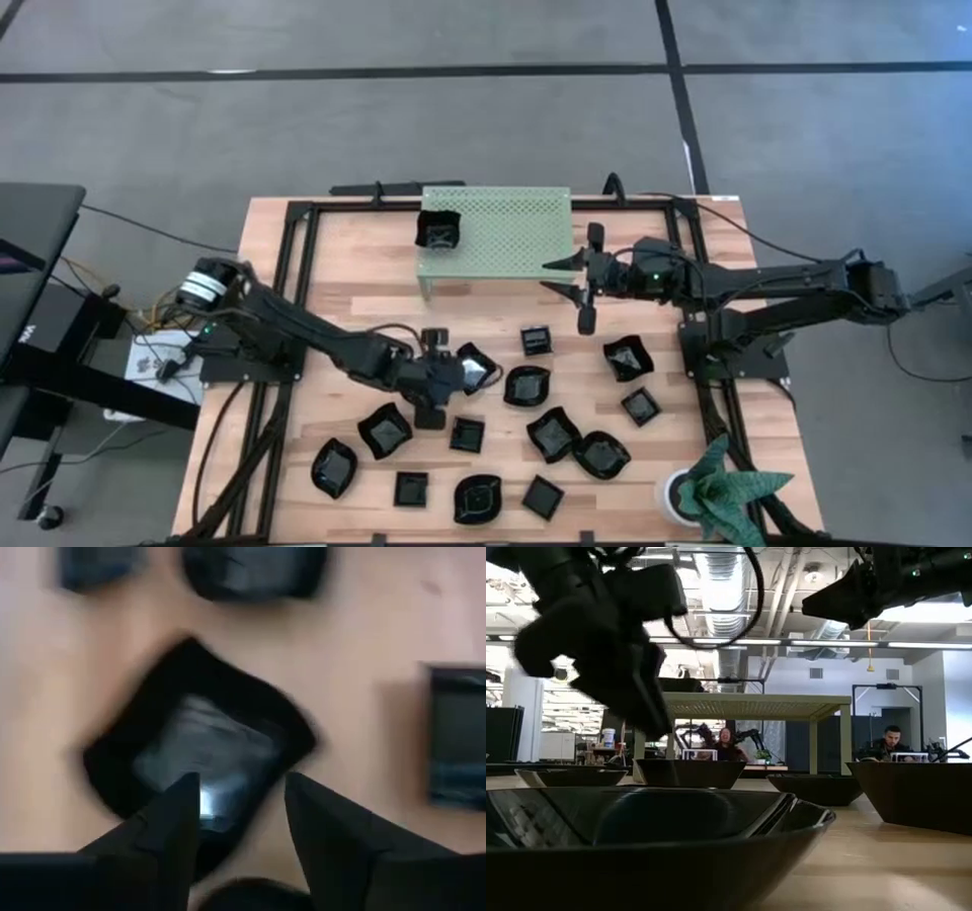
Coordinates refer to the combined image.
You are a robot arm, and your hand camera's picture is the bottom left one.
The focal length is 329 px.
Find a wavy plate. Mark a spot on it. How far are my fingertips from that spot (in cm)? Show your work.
Where the fingertips would meet: pixel (245, 789), depth: about 11.0 cm
Wavy plate: pixel (196, 753), depth: about 16.9 cm
Forward = object depth - fingertip depth = 16.9 - 11.0 = 5.9 cm
Right of the fingertips: about -1.9 cm
Down from the fingertips: about -0.8 cm
Total distance = sqrt(forward^2 + right^2 + down^2) = sqrt(5.9^2 + (-1.9)^2 + (-0.8)^2) = 6.2 cm
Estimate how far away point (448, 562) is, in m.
0.163
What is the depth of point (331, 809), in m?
0.077
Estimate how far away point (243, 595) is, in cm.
17.4
